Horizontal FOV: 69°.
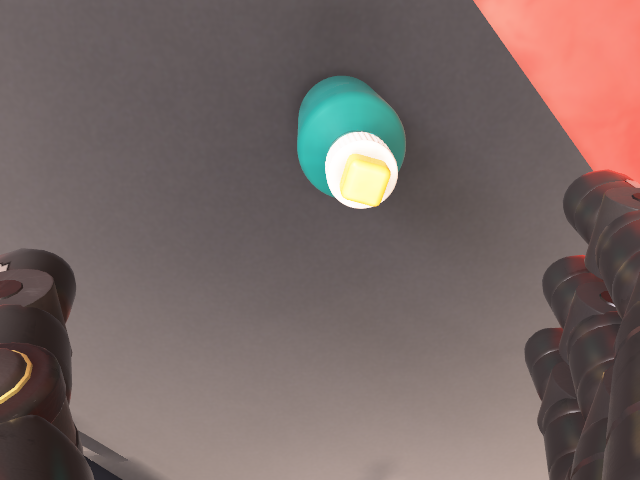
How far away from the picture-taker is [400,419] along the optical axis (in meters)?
0.398

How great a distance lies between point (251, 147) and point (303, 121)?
8.6cm

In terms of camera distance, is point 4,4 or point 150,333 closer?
point 4,4

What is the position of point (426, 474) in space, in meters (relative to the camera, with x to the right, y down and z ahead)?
(0.099, 0.218, 0.429)

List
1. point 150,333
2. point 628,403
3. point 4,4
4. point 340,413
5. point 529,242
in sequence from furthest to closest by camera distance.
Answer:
point 340,413
point 150,333
point 529,242
point 4,4
point 628,403

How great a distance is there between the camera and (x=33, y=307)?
121 mm

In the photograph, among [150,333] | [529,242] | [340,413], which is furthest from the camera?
[340,413]

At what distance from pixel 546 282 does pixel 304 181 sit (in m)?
0.178

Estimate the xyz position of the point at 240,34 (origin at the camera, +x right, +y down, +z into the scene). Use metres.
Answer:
(-0.046, -0.118, 0.265)

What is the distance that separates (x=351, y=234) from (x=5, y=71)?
0.232 meters

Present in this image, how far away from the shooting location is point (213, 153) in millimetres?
294

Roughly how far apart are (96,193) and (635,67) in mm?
348

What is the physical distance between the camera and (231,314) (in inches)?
13.63

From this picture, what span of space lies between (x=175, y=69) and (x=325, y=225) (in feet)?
0.443

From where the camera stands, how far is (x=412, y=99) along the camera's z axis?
0.933 ft

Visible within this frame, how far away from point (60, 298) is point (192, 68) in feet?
0.585

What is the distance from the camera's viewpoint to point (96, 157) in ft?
0.960

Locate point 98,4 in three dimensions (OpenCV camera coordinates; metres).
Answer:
(-0.123, -0.131, 0.256)

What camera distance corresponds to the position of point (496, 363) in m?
0.375

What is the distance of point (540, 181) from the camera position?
0.310m

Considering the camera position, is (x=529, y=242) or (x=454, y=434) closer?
(x=529, y=242)

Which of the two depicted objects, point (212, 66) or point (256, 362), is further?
point (256, 362)

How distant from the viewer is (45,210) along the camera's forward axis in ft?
1.005
